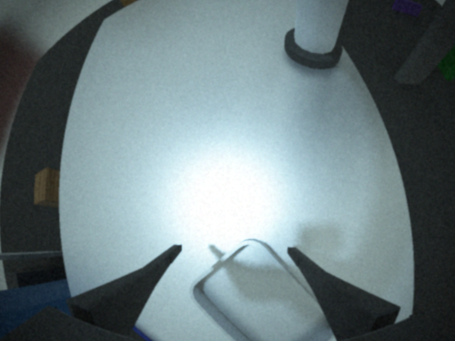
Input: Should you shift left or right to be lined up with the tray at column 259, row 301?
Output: Right.
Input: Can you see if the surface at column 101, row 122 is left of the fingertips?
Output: Yes.
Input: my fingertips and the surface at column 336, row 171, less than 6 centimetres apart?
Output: No.
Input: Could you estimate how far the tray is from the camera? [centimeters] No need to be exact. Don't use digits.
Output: Twenty centimetres.
